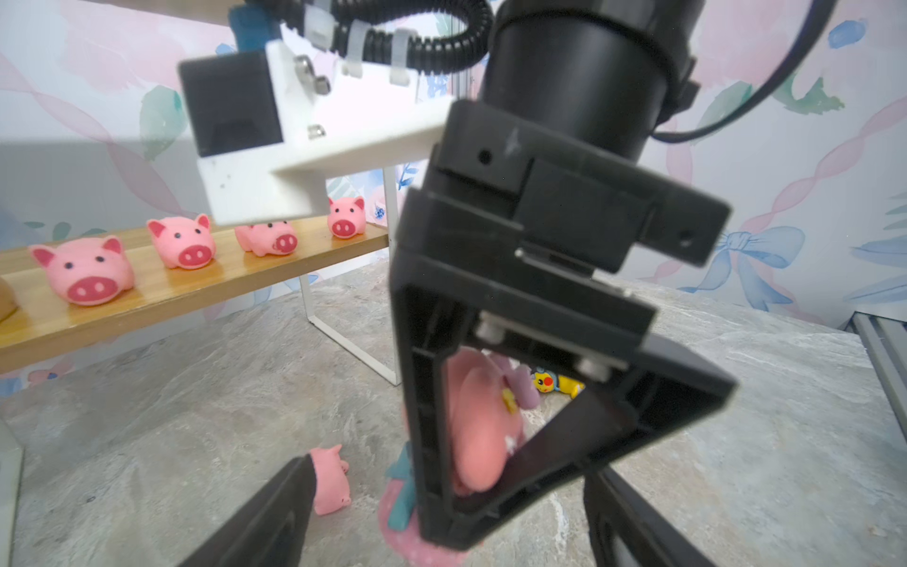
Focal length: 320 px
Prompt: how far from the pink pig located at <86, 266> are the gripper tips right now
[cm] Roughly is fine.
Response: 21

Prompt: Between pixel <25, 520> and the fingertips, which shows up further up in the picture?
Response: the fingertips

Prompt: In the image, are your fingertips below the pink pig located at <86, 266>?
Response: yes

